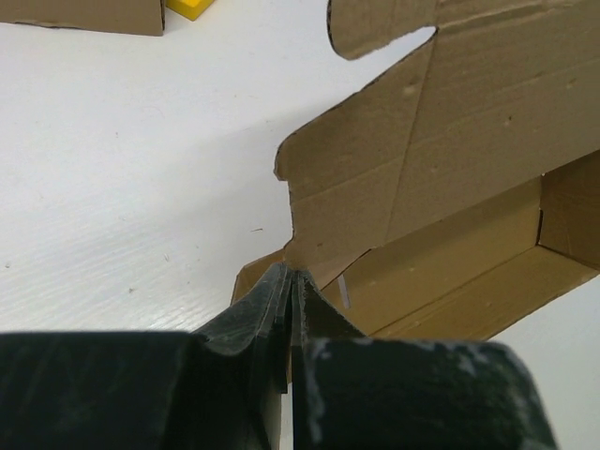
How far is pixel column 577, row 118 located from pixel column 318, row 299 (millimetres)?
Answer:
139 millimeters
How far is pixel column 487, row 105 located from pixel column 456, row 52 (millimetres)?
Answer:
30 millimeters
How far is pixel column 76, row 212 located from pixel column 370, row 279 (millimetres)?
Answer:
192 millimeters
is pixel column 318, row 299 further away than 40 millimeters from cam
Answer:
Yes
Does the camera see pixel column 370, row 279 from a shorter distance than pixel column 289, row 156?
Answer:
No
distance camera pixel column 76, row 212
Give it in millimetres.
Answer:
234 millimeters
From where this photo was taken, how far away is pixel column 487, row 105 (millimetres)?
Answer:
119 millimeters
Pixel column 577, row 118 is how far from the camera (millimetres)?
Answer:
153 millimeters
